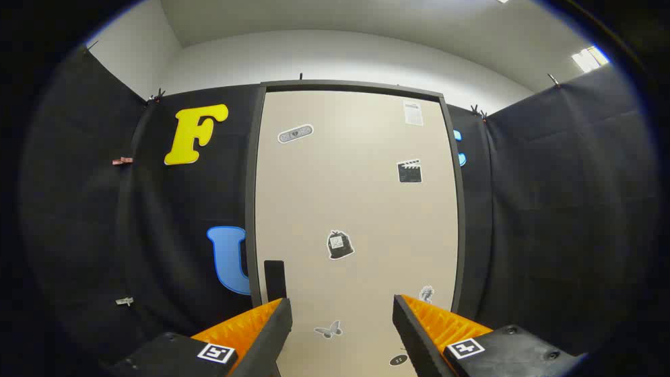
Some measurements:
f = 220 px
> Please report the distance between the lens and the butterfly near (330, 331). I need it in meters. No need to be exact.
0.29
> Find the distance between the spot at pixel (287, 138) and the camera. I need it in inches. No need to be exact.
14
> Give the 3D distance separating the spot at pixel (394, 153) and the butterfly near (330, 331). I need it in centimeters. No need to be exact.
36
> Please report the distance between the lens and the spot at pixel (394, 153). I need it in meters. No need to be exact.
0.37
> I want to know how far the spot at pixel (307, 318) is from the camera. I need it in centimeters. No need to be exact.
29
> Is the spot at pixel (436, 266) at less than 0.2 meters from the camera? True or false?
false
